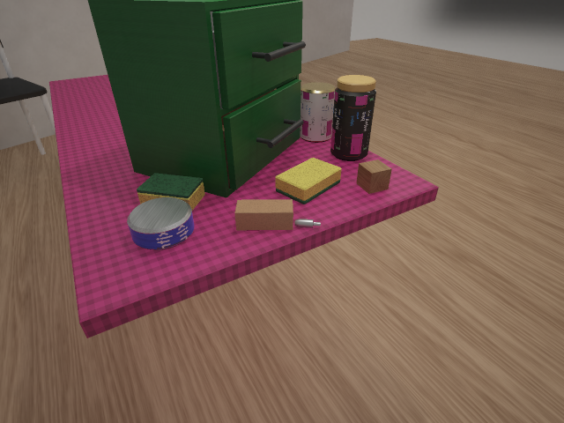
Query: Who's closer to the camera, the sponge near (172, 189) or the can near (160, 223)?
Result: can
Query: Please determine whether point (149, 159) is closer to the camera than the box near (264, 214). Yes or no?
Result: no
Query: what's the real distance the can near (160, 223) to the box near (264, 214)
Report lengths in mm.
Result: 137
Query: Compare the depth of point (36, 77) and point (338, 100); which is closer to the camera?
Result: point (338, 100)
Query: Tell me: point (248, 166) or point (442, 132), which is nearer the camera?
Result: point (248, 166)
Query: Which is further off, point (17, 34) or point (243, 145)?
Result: point (17, 34)
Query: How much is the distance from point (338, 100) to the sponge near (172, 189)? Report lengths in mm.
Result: 329
